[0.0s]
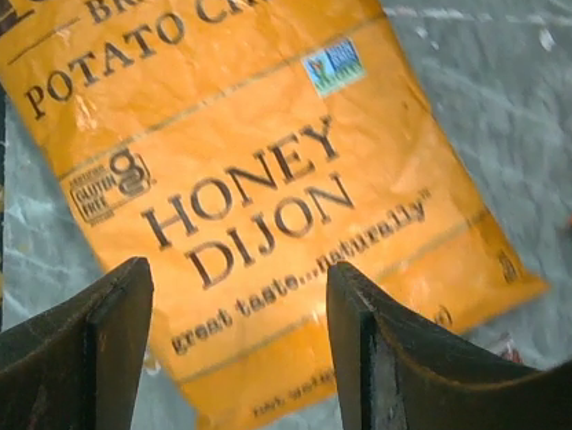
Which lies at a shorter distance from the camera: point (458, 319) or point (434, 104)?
Point (458, 319).
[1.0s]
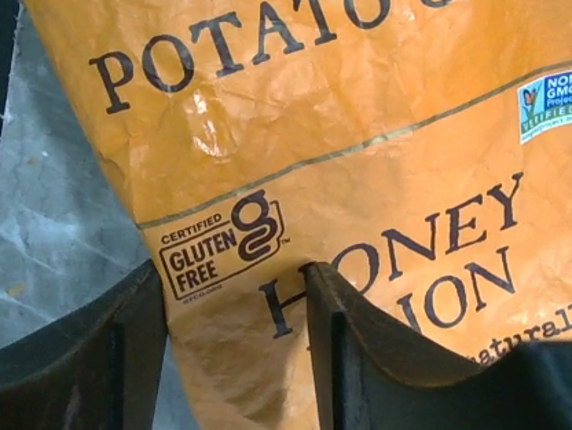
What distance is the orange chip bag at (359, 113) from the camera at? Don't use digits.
Fourteen centimetres.
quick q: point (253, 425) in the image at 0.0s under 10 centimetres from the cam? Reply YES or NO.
NO.
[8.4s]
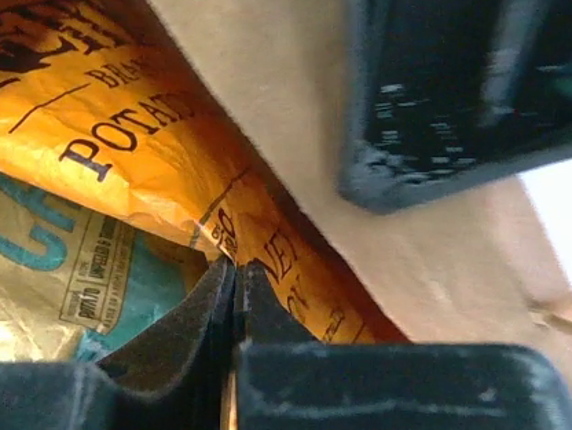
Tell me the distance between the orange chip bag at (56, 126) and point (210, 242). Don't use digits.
Five centimetres.
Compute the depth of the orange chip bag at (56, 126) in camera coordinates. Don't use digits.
Thirteen centimetres.
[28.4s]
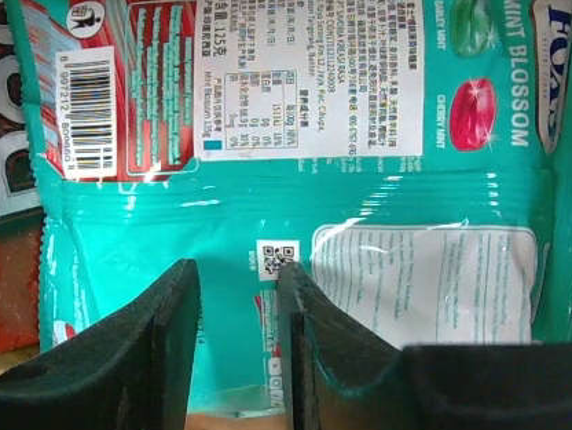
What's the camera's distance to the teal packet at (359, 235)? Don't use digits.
Fourteen centimetres.
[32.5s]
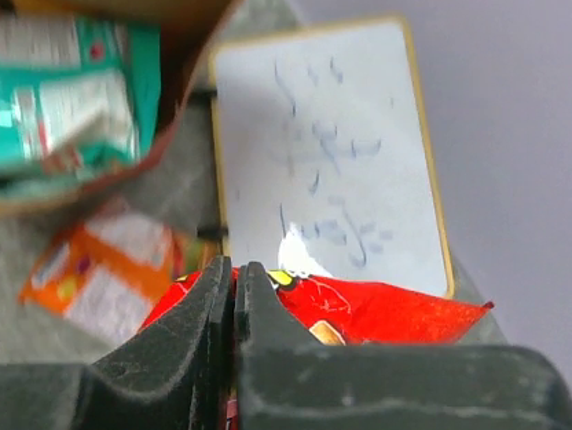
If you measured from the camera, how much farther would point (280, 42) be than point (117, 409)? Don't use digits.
Fifty-three centimetres.
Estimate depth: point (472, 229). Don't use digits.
Sixty-six centimetres.
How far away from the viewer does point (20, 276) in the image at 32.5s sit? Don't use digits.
Forty-six centimetres.
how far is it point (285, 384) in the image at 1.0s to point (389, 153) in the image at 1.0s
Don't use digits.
Seven centimetres.
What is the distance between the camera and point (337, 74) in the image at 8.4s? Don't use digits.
Nine centimetres.
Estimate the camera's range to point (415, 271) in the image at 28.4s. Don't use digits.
Fourteen centimetres.
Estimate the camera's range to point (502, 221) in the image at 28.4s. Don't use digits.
Fourteen centimetres.
